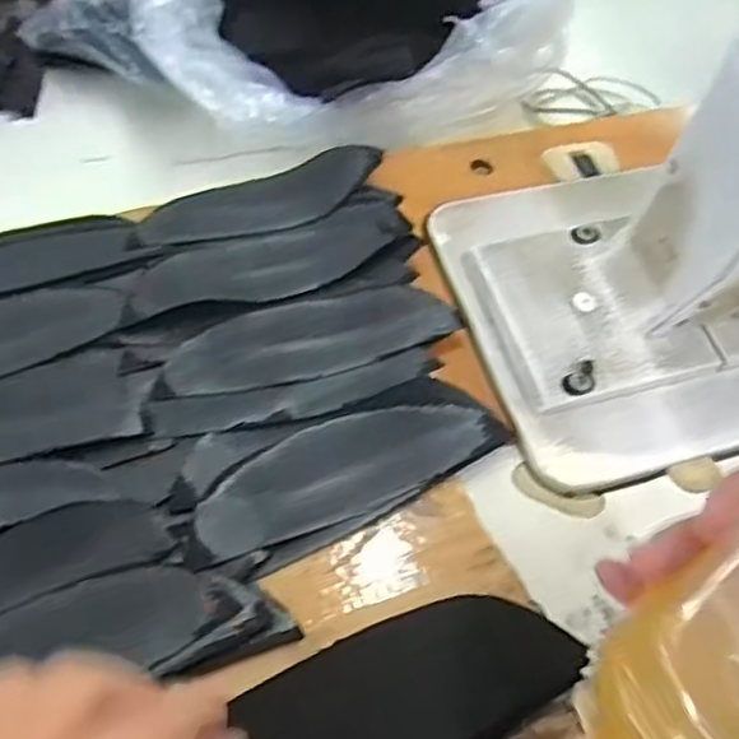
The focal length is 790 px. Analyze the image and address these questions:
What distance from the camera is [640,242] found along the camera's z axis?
0.388 meters

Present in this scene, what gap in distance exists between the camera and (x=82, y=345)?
0.381 m

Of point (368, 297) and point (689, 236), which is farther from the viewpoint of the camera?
point (368, 297)

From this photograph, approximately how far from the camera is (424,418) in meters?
0.367

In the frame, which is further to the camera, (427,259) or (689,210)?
(427,259)

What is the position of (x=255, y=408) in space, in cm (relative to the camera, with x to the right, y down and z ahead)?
(-5.3, 1.8, 36.8)

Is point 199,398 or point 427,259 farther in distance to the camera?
point 427,259

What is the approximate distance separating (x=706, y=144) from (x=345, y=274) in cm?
17.9

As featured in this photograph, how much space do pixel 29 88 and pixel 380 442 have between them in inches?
14.24

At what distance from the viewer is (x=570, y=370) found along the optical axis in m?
0.376

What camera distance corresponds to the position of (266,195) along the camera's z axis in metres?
0.451

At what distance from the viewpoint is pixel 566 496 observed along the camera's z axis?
0.360m

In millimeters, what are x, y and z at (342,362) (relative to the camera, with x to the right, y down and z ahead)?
(-13, -3, 384)

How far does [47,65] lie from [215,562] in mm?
395

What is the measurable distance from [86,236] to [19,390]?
111mm

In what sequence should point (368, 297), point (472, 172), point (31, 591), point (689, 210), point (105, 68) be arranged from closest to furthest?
point (31, 591)
point (689, 210)
point (368, 297)
point (472, 172)
point (105, 68)

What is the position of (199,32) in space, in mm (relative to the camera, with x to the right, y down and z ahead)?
(-97, -192, 451)

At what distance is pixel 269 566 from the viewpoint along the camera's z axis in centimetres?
31.9

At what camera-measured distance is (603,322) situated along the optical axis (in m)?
0.396

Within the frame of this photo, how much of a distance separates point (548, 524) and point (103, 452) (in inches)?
7.74

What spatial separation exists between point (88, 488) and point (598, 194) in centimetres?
32.1

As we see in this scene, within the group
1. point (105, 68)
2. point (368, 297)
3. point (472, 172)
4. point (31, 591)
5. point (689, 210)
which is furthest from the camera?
point (105, 68)

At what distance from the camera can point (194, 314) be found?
39.9cm
